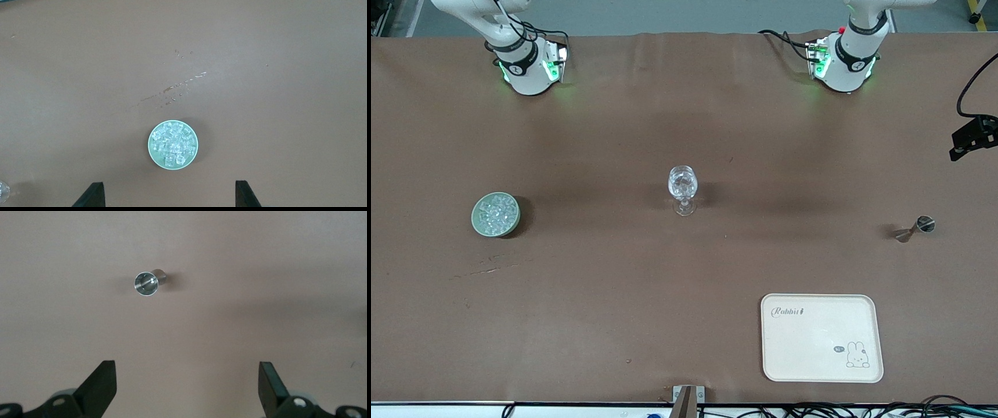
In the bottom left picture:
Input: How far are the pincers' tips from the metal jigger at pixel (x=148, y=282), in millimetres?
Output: 352 mm
